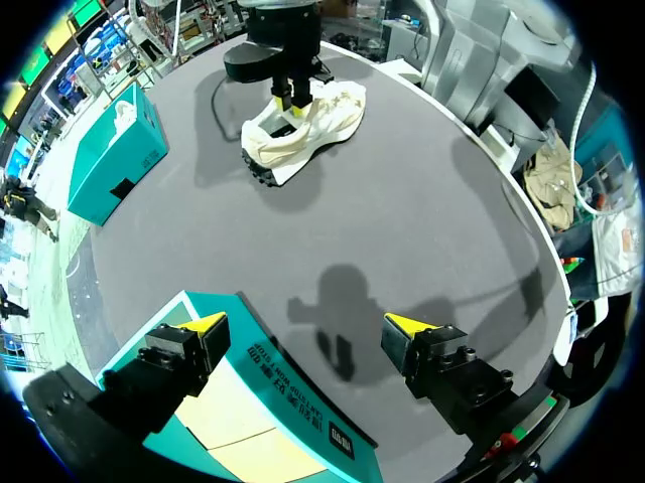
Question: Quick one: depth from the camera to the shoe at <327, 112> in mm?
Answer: 306

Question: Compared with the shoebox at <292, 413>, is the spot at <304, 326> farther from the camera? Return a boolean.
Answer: True

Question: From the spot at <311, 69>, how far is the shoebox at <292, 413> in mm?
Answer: 390

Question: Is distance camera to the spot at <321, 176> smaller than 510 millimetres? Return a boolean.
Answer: True

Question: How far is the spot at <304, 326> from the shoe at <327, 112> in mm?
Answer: 340

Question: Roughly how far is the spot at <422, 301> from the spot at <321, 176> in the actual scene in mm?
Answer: 267

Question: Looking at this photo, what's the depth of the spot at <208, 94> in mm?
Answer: 459

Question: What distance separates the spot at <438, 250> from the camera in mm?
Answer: 315

